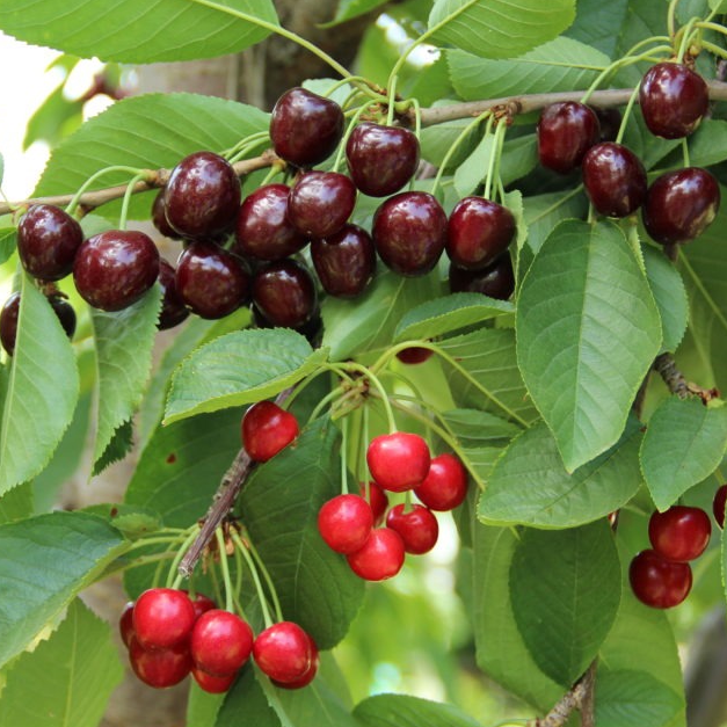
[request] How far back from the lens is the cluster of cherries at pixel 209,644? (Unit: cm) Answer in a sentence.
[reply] The cluster of cherries at pixel 209,644 lies at roughly 45.8cm from the camera.
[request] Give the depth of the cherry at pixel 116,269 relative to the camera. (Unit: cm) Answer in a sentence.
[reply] In camera coordinates, the cherry at pixel 116,269 has a depth of 46.8cm.
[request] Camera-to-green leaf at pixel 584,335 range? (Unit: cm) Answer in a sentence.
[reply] Measured from the camera, the green leaf at pixel 584,335 is 44.6cm away.
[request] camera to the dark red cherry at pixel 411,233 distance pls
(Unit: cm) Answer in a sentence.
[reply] The camera sees the dark red cherry at pixel 411,233 at a depth of 46.7cm.
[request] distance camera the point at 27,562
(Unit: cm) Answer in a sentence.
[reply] In camera coordinates, the point at 27,562 has a depth of 45.8cm.
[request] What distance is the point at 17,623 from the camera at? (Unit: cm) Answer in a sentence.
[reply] The camera depth at the point at 17,623 is 44.5cm.
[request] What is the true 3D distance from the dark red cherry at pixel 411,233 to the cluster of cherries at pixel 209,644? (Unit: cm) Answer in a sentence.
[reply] A string stretched from the dark red cherry at pixel 411,233 to the cluster of cherries at pixel 209,644 would measure 12.7cm.
